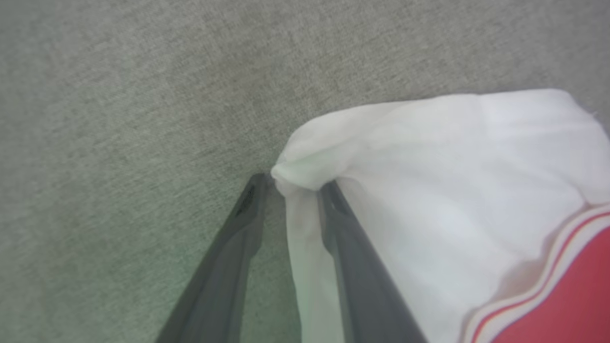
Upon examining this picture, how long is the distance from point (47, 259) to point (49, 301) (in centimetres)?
1.9

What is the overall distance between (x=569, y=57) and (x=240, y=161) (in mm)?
152

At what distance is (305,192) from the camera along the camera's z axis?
9.9 cm

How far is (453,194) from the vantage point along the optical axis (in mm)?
102

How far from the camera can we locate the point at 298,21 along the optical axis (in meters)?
0.093

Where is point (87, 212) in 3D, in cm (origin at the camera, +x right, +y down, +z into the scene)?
(-8.7, 1.6, 9.6)

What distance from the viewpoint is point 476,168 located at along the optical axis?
101 mm

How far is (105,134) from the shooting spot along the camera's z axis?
93mm

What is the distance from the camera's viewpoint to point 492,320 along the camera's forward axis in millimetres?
107

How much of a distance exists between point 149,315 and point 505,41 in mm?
190

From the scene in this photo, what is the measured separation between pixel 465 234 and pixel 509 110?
5.6cm

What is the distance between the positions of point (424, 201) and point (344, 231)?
4.6 centimetres

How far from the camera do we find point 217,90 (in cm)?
9.4

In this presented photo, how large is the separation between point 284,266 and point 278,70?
0.262ft

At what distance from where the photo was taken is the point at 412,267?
10.4 centimetres

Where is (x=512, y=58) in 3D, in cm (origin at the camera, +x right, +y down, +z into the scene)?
(8.9, -4.9, 10.1)

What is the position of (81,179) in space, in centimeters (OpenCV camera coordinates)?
(-8.9, 0.3, 9.4)

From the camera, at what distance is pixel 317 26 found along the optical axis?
0.093 meters
